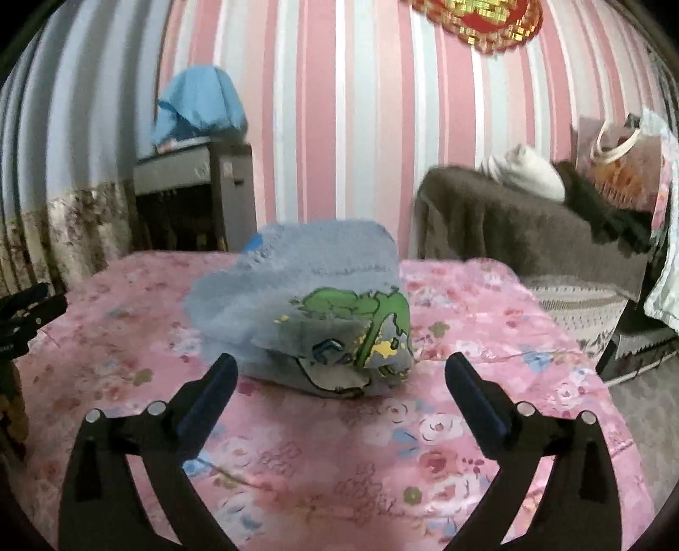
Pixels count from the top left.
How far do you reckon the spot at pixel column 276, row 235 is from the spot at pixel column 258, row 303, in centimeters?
15.8 cm
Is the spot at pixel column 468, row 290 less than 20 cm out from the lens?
no
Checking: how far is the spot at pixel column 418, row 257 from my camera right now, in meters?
0.999 m
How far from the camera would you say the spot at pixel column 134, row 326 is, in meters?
0.302 m
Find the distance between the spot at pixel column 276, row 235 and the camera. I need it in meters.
0.361 m
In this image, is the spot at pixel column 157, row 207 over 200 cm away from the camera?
no
